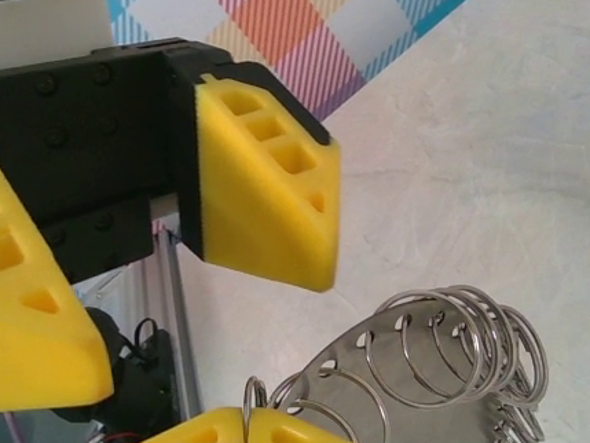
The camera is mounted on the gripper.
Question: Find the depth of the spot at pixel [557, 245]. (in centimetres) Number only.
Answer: 38.9

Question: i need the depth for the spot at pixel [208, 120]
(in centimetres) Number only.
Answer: 14.5

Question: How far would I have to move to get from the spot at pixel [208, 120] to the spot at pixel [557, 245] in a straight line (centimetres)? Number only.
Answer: 32.0

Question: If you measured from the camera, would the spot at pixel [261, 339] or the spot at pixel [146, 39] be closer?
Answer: spot at pixel [261, 339]

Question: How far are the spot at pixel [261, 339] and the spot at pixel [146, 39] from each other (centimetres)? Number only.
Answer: 38.8

